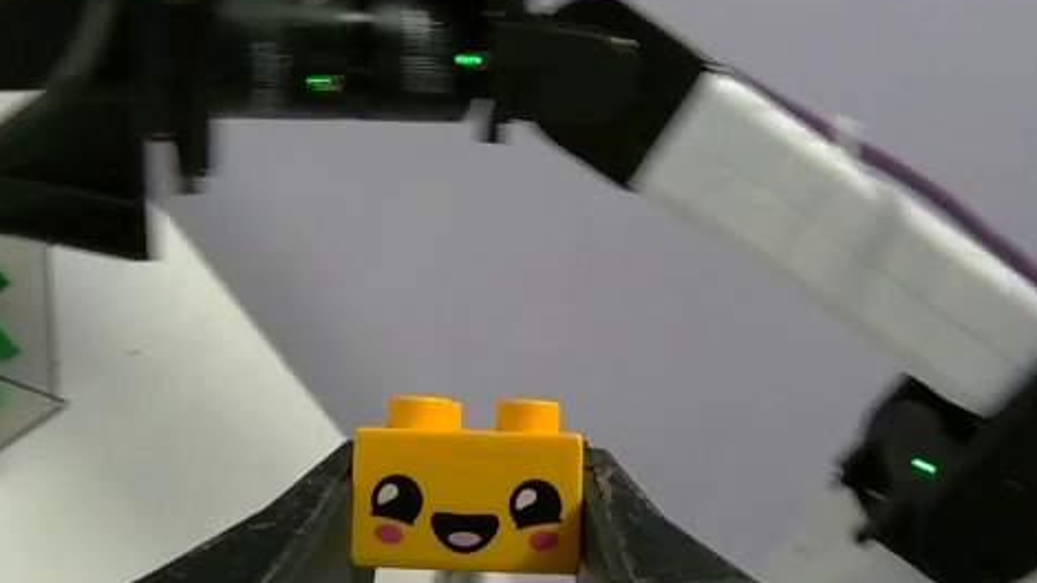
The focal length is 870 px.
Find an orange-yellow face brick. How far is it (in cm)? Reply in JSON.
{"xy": [446, 500], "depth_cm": 12.1}
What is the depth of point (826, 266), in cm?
34.9
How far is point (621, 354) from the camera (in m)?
0.701
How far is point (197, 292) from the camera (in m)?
0.608
